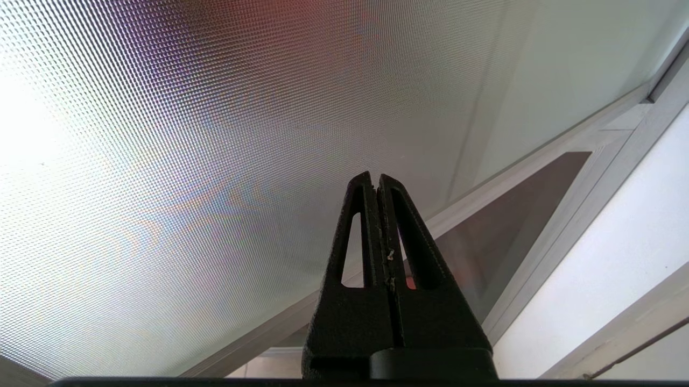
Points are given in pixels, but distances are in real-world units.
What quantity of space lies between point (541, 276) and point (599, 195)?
0.24m

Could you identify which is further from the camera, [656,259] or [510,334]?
[510,334]

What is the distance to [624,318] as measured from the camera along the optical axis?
21.01 inches

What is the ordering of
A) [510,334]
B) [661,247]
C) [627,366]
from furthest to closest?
[510,334], [627,366], [661,247]

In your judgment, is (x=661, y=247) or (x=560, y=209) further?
(x=560, y=209)

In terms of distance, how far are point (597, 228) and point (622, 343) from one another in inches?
7.39

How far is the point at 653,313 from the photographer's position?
50.3cm

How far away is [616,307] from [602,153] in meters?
0.25

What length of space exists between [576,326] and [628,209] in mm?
253

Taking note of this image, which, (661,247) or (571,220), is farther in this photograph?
(571,220)

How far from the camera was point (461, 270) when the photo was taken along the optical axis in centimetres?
69.6

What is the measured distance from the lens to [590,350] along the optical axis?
61.3 cm

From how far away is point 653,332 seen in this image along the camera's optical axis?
1.676 feet

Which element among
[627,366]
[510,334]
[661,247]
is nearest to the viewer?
[661,247]

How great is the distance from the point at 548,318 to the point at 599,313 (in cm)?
16.4

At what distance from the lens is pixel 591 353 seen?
0.62 meters

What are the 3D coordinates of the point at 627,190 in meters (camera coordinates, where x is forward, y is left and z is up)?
(0.517, -0.418, 0.004)

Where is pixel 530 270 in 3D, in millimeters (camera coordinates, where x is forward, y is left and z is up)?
(699, -368, -156)

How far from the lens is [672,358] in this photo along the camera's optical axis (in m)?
0.48

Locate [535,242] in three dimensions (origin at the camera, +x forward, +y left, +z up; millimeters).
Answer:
(632, -341, -90)

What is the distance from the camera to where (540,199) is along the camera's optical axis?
550 mm

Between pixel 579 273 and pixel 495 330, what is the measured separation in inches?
14.65

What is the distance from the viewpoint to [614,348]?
0.58 metres
